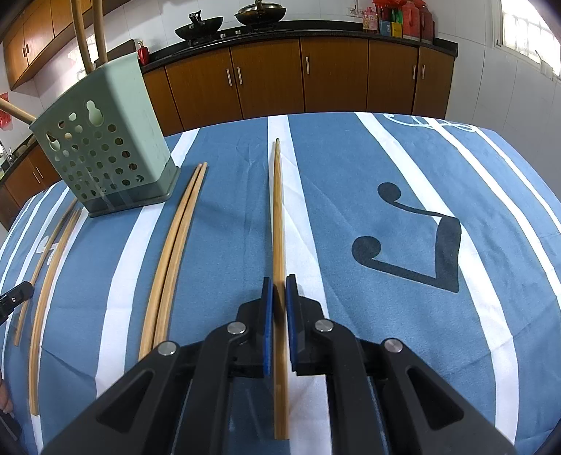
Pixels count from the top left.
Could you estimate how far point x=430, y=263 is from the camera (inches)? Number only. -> 5.1
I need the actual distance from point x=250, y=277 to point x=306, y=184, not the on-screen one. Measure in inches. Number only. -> 3.8
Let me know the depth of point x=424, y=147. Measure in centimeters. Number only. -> 22.8
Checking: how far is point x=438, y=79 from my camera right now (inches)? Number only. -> 40.6
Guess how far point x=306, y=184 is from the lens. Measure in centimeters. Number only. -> 19.2
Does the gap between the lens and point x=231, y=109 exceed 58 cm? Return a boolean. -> true
